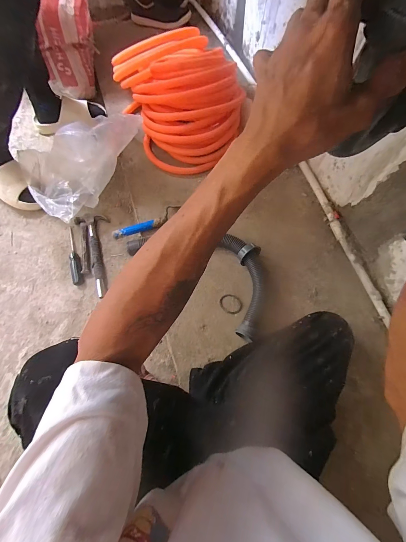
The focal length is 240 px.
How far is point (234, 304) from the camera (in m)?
0.662
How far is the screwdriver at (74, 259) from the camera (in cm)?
75.4
